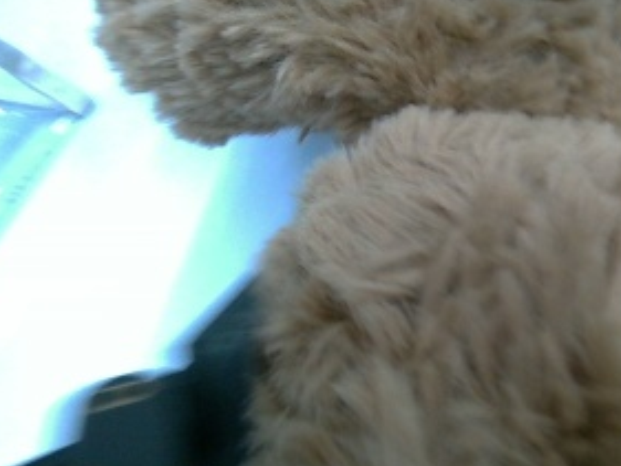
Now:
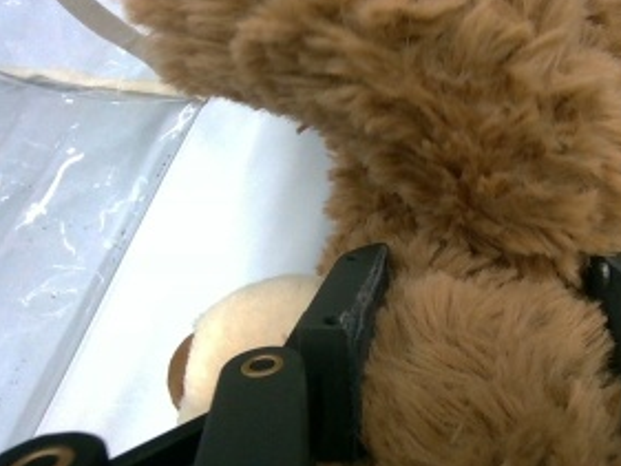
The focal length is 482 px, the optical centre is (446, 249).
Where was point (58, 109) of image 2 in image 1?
out of view
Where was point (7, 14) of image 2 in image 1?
out of view
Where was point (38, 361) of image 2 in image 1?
out of view
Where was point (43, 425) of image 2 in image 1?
out of view
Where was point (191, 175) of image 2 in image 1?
[55, 203]
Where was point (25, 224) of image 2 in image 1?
out of view
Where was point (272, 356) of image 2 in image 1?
on the gripper
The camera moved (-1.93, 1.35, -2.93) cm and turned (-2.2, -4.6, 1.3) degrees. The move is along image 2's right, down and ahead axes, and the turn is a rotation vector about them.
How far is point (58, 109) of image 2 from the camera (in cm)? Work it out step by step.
In image 1: out of view, so can't triangulate
Estimated depth ≈ 26.6 cm
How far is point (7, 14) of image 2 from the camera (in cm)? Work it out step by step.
In image 1: out of view, so can't triangulate
Estimated depth ≈ 30.3 cm
